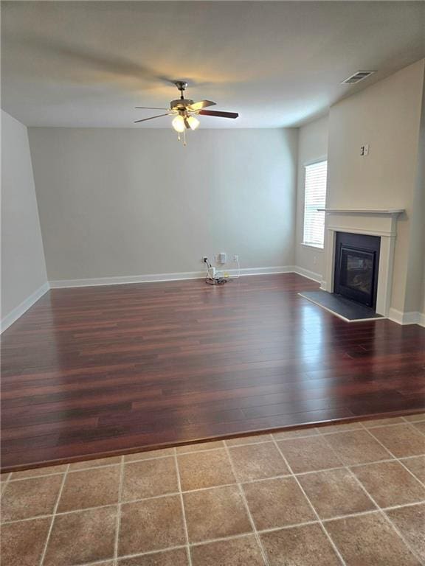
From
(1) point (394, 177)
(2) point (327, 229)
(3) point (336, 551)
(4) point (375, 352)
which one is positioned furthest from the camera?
(2) point (327, 229)

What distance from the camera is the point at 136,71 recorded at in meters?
3.28

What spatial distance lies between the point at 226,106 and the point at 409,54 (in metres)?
2.23

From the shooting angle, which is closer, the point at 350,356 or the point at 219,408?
the point at 219,408

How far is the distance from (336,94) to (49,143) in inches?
176

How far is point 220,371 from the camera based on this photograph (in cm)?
283

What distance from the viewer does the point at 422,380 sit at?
2607mm

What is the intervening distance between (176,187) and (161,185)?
11.0 inches

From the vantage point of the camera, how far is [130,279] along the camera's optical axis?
6277 mm

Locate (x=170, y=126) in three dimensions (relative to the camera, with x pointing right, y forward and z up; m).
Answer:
(-0.72, 5.72, 2.66)

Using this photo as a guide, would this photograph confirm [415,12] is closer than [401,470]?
No

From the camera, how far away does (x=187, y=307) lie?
4.64 m

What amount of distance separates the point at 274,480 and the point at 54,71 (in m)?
3.86

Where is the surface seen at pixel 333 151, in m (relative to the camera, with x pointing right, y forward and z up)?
(1.74, 4.85, 1.89)

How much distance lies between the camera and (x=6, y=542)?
1.44m

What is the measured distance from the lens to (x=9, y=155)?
4637mm

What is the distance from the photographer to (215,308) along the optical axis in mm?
4578

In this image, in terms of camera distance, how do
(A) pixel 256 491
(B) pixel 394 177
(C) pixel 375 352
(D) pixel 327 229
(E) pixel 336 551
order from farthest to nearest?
(D) pixel 327 229 > (B) pixel 394 177 > (C) pixel 375 352 > (A) pixel 256 491 > (E) pixel 336 551

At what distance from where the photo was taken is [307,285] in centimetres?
566

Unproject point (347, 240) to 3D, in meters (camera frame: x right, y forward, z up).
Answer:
(1.88, 4.72, 0.59)

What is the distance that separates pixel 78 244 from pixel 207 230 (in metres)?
2.34

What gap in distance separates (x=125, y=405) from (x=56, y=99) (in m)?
3.76

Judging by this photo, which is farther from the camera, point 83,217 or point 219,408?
point 83,217
